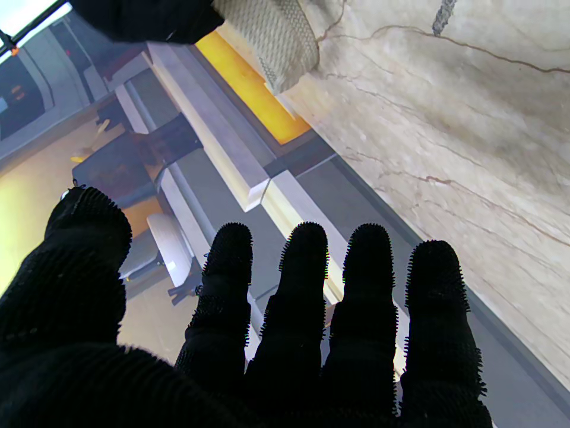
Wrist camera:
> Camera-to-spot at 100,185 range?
60.9 cm
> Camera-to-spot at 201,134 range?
62.3 cm
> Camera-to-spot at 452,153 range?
26.8 cm
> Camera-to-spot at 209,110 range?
64.9 cm
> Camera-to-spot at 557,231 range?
21.8 cm
